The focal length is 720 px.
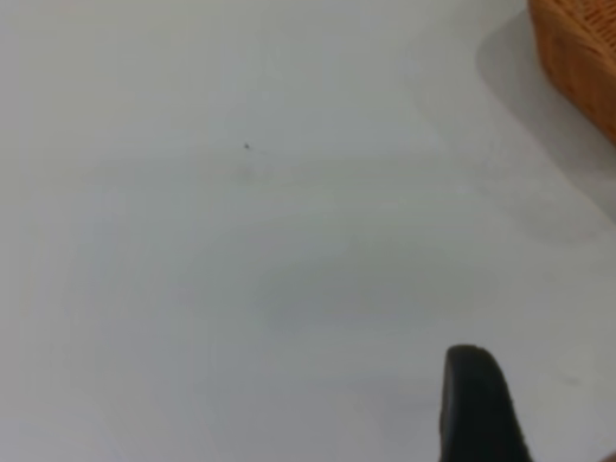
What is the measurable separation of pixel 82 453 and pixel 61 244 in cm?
14.0

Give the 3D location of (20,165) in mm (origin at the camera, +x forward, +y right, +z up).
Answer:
(523, -202, 46)

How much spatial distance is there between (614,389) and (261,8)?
0.376 m

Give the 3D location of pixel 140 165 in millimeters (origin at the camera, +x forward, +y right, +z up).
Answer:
(516, -118, 46)

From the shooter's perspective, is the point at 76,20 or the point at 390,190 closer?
the point at 390,190

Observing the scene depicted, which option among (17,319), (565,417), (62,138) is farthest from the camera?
(62,138)

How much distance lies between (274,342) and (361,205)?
0.111m

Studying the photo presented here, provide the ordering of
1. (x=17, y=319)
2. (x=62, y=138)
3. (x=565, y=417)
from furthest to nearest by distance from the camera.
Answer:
(x=62, y=138) > (x=17, y=319) > (x=565, y=417)

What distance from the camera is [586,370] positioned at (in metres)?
0.422

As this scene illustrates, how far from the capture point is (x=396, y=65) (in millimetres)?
539

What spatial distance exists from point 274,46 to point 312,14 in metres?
0.042

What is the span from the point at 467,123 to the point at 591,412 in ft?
0.692

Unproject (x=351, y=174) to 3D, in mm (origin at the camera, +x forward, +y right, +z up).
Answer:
(498, 30, 39)

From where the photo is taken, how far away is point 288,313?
1.493 feet

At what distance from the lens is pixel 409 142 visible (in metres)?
0.506

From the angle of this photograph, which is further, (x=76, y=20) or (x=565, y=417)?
(x=76, y=20)

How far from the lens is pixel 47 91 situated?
55.2cm

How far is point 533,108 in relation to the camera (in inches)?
20.15

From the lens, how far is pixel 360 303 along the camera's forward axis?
0.454 m

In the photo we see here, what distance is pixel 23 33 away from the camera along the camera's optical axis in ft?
1.903

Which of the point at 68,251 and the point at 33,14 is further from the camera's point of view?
the point at 33,14

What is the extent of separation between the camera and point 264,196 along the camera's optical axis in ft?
1.627

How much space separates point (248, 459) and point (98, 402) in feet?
0.320
